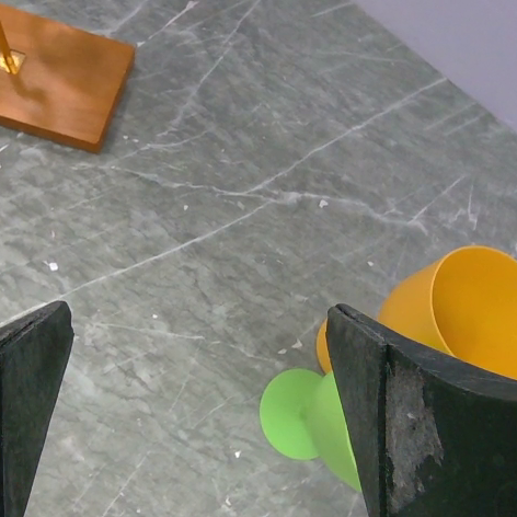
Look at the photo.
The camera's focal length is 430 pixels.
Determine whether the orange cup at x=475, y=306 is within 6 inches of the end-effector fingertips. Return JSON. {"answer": false}
